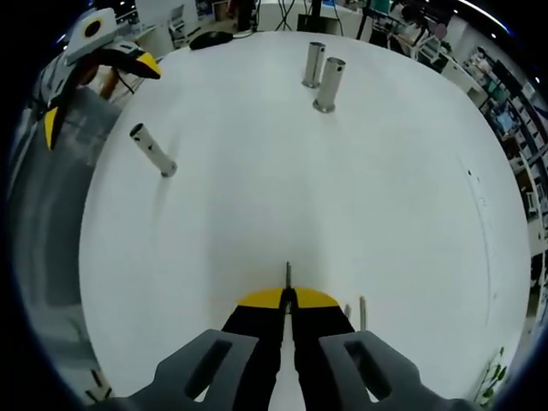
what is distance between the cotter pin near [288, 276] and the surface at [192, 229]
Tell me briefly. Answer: Best guess: 0.084 metres.
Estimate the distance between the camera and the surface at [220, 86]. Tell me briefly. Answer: 0.199 metres from the camera.
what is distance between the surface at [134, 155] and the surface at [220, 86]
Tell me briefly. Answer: Somewhere around 0.147 metres.
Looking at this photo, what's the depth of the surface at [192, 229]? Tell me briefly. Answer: 0.133 metres from the camera.
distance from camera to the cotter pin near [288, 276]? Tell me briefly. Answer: Its depth is about 0.123 metres.
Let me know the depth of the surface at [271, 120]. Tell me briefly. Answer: 0.174 metres or so.
